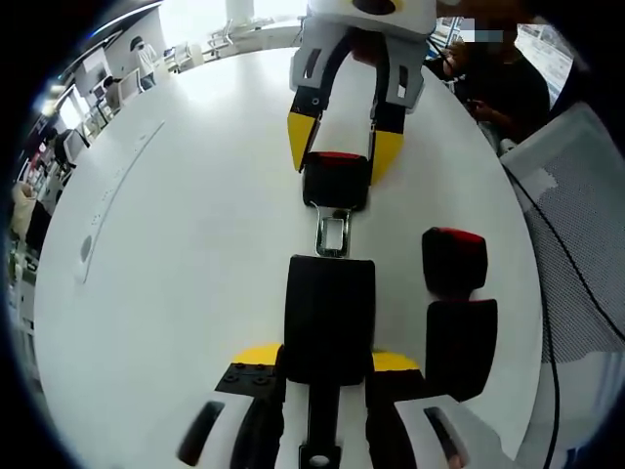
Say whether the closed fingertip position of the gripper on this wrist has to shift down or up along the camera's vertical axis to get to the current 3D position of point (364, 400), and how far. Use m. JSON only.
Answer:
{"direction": "down", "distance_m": 0.042}

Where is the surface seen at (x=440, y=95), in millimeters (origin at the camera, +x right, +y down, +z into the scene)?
(239, -313, 276)

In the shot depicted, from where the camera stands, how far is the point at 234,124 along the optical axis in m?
0.202

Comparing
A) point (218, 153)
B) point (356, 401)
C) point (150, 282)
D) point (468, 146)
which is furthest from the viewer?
point (468, 146)

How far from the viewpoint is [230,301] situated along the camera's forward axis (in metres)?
0.132

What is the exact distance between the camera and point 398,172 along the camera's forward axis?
18.0 cm

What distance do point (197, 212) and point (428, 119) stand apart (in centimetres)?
31.3

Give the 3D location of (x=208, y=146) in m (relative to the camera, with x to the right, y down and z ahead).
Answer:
(-0.130, -0.119, 0.188)

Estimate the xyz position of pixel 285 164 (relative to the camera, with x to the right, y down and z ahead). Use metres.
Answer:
(-0.034, -0.079, 0.177)

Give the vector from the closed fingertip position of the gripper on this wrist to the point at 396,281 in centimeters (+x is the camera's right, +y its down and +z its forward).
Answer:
(5.1, -3.6, 2.6)

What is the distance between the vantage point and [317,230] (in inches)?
5.96

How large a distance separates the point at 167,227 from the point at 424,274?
0.224m

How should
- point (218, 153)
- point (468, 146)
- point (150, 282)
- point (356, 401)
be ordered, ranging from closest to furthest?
point (356, 401) → point (150, 282) → point (218, 153) → point (468, 146)

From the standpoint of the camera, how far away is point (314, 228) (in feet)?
0.506

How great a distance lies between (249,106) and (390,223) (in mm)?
241

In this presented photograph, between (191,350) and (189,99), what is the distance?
0.405m

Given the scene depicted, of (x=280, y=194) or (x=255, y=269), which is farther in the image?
(x=280, y=194)

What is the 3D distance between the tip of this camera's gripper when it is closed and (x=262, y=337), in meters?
0.044

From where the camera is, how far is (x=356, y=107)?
0.723 ft

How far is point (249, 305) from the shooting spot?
0.132m

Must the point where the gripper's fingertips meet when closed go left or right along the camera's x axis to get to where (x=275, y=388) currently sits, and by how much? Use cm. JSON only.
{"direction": "left", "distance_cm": 2.2}

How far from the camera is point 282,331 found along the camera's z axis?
4.98 inches

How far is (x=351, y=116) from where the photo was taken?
0.691 ft

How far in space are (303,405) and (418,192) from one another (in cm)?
19.7

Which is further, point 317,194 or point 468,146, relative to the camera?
point 468,146

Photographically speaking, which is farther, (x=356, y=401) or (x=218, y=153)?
(x=218, y=153)

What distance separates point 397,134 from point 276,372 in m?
0.169
